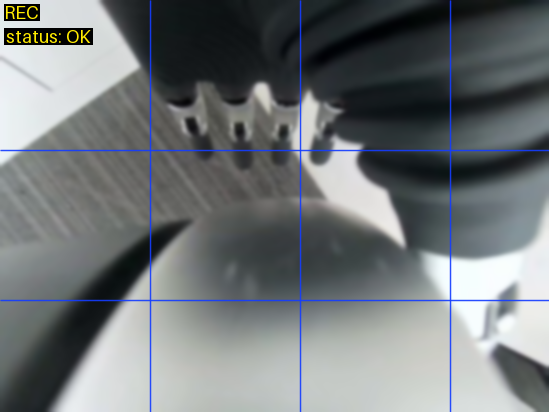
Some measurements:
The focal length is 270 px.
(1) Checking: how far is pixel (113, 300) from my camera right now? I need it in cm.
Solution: The estimated depth of pixel (113, 300) from the camera is 7.9 centimeters.
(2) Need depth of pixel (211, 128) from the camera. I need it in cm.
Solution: Measured from the camera, pixel (211, 128) is 67.7 centimeters away.
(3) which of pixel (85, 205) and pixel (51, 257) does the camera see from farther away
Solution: In terms of distance to the camera, between pixel (85, 205) and pixel (51, 257) the larger belongs to pixel (85, 205).
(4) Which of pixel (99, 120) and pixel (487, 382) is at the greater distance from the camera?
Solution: Of pixel (99, 120) and pixel (487, 382), the one farther from the camera is pixel (99, 120).
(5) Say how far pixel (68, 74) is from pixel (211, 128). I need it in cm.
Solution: Measured point to point, pixel (68, 74) and pixel (211, 128) are 29.2 centimeters apart.
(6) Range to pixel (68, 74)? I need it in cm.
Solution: From the lens, pixel (68, 74) is about 52.8 centimeters away.
